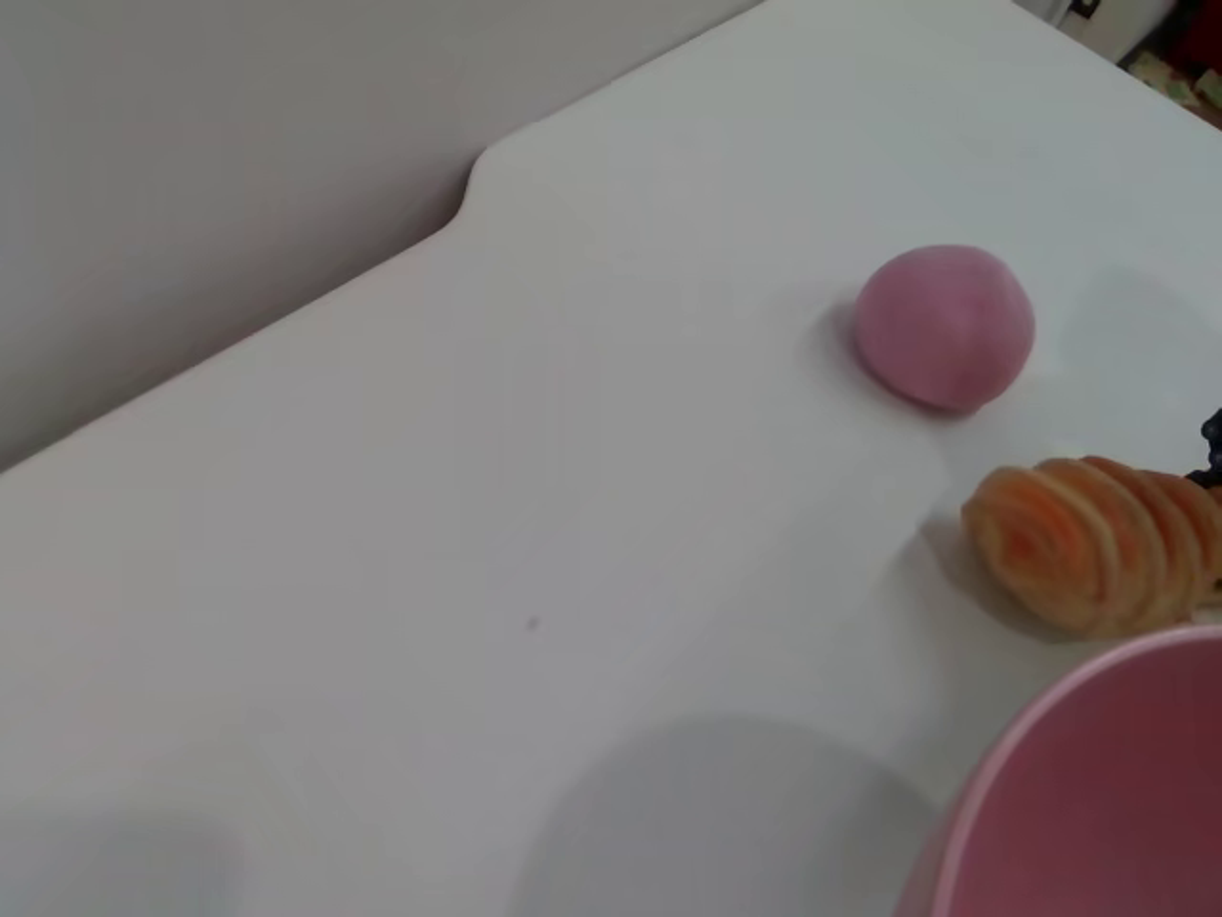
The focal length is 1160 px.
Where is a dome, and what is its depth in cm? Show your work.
Pixel: (946, 325)
Opposite edges: (873, 278), (1018, 374)
Span in pixels = sqrt((1018 - 873)^2 + (374 - 278)^2) = 174 px
True span: about 6.4 cm
Depth = focal length * true span / span in pixels = 1160 * 6.4 / 174 = 42.7 cm
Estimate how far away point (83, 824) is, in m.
0.279
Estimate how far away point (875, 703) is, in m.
0.359
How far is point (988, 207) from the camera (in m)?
0.548
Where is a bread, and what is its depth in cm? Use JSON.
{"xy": [1098, 545], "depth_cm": 36.0}
